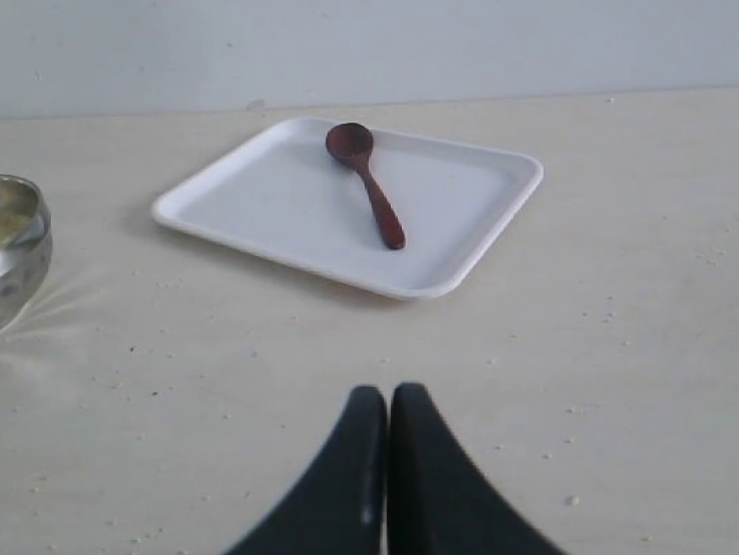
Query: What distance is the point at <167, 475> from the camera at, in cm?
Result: 33.7
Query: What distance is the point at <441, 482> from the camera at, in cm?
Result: 8.5
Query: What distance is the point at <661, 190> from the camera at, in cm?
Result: 49.2
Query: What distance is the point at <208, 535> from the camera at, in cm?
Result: 30.9
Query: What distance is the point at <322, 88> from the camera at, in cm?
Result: 66.6
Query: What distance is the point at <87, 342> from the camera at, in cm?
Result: 42.3
